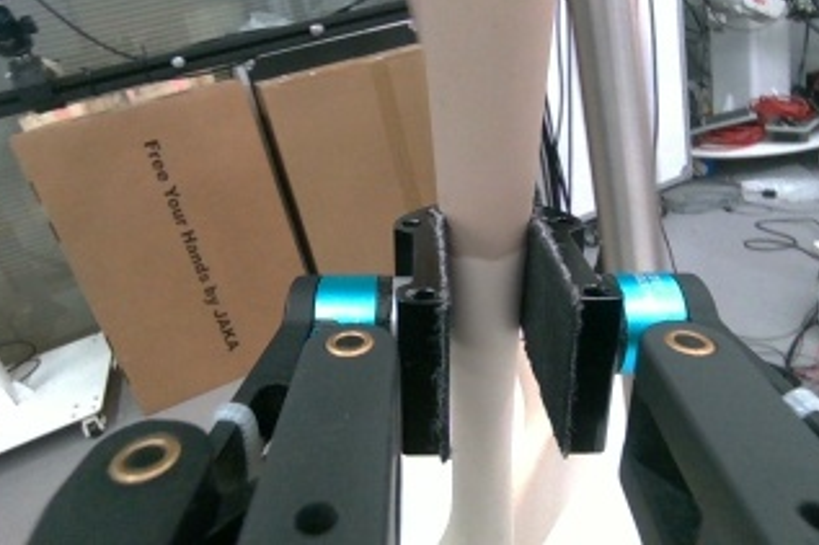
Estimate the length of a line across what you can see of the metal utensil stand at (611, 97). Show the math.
Physical size ≈ 1.9 cm
Opposite edges: (585, 101), (649, 93)
Apparent size = sqrt((649 - 585)^2 + (101 - 93)^2) = 64 px
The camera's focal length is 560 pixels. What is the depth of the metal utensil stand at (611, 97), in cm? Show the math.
Depth = focal length * physical size / apparent size = 560 * 1.9 / 64 = 16.6 cm
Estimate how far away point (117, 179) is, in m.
1.563
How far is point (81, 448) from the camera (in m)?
1.685
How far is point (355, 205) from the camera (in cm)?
183.1
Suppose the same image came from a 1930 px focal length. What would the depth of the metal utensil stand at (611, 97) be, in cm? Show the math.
Depth = focal length * physical size / apparent size = 1930 * 1.9 / 64 = 57.3 cm
